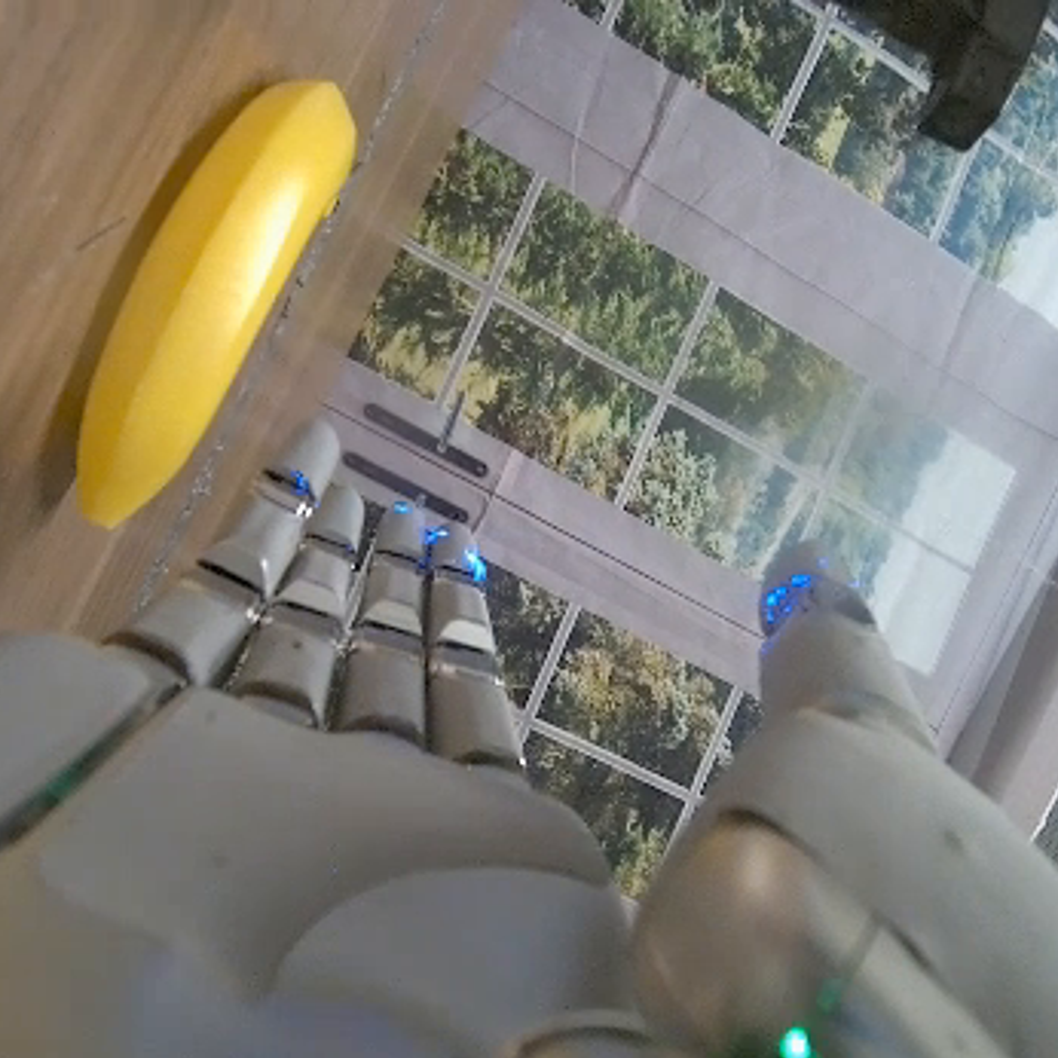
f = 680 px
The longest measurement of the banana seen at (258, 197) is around 14.4 centimetres.
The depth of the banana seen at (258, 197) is 19.6 centimetres.
